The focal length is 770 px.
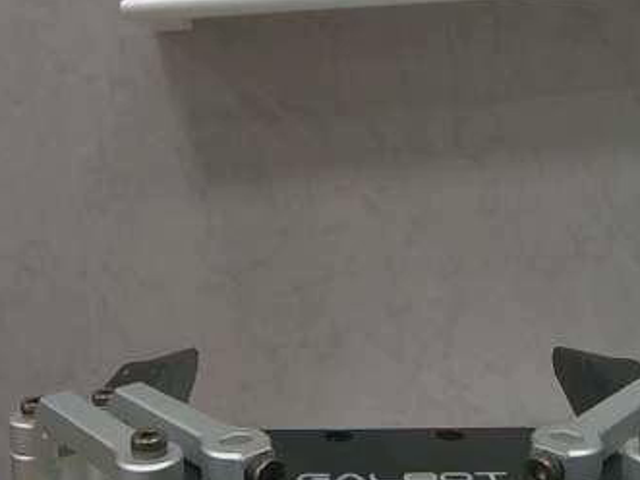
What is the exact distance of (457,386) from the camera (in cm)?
65.6

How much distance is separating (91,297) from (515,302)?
35.3 centimetres

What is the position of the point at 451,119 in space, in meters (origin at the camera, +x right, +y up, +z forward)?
(0.107, 0.098, 0.610)

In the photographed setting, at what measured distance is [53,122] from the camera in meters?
0.60

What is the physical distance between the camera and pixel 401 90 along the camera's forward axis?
604 millimetres

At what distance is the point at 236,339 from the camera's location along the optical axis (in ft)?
2.10

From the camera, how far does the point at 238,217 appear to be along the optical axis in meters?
0.62

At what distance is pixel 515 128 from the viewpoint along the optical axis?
614 millimetres

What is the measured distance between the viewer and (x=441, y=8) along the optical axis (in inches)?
23.30

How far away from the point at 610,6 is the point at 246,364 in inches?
16.54

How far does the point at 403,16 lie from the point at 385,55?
0.110 feet

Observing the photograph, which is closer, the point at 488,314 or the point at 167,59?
the point at 167,59

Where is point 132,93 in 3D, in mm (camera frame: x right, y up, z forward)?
(-148, 116, 596)

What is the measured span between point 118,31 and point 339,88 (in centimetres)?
17.9

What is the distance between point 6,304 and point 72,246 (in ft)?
0.24

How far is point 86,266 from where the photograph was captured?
62.2cm

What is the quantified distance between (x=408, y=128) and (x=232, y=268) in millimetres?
183

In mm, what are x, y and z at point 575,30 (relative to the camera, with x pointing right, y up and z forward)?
(208, 170, 601)

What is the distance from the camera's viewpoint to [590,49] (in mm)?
604
